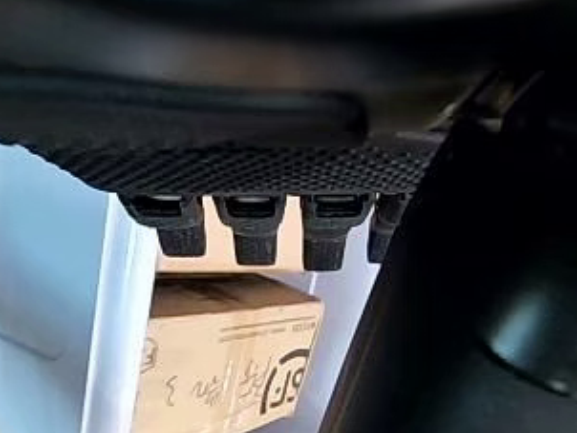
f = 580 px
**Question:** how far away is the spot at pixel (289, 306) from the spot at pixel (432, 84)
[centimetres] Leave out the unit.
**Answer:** 48

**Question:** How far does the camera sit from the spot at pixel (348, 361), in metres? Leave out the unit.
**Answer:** 0.07

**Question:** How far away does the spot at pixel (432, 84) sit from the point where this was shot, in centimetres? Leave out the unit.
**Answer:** 6

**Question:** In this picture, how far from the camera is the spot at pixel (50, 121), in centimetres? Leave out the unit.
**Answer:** 6

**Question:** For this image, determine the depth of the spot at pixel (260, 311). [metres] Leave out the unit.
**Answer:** 0.50

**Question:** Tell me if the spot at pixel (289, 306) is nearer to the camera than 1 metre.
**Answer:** Yep.

